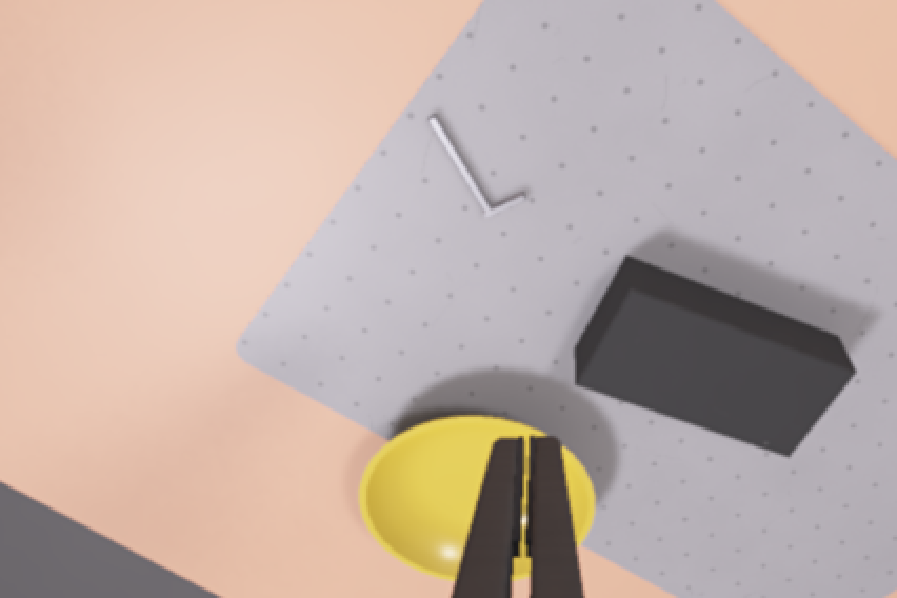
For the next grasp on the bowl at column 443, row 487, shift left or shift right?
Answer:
Left.
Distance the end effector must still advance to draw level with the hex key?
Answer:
About 143 millimeters.
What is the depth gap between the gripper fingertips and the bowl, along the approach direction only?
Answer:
About 140 millimeters.
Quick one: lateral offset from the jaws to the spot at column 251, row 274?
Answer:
111 millimeters to the left.
